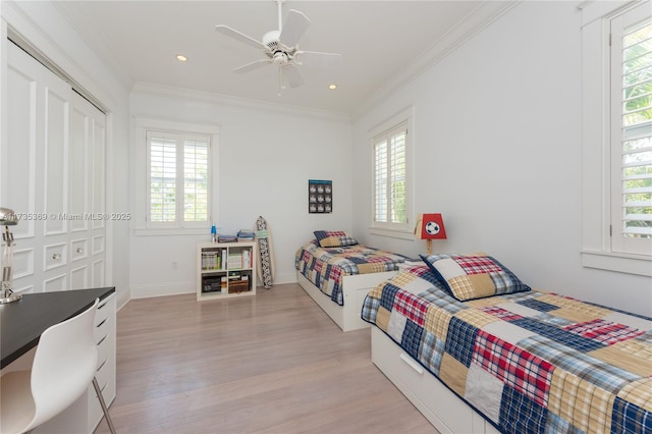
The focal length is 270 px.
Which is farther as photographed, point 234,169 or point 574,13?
point 234,169

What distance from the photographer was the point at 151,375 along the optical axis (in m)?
1.94

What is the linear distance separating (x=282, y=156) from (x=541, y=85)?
3.41 metres

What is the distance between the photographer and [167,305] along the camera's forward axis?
341cm

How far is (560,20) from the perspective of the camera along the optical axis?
1.82 metres

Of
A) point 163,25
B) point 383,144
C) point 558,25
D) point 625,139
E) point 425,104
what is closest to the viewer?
point 625,139

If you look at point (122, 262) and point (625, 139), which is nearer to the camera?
point (625, 139)

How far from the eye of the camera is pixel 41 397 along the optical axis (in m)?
0.86

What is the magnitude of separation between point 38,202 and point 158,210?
188 cm

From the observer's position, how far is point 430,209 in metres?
3.04

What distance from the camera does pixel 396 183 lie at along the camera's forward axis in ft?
12.1

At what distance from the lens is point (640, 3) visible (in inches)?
58.6

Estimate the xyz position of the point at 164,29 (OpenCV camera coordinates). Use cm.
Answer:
(-155, -180, 255)

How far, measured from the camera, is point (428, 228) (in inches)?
105

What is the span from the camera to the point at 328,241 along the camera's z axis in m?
4.16

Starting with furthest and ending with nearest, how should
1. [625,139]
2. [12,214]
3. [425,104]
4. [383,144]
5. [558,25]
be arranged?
[383,144] → [425,104] → [558,25] → [625,139] → [12,214]

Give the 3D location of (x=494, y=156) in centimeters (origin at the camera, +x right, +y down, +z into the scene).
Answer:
(146, -52, 230)

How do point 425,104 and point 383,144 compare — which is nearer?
point 425,104

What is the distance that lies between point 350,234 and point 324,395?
3.34m

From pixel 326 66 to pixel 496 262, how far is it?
84.0 inches

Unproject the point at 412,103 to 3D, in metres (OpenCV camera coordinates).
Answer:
(1.06, -1.40, 3.29)

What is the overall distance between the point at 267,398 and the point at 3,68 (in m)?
2.57

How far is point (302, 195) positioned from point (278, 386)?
317 cm
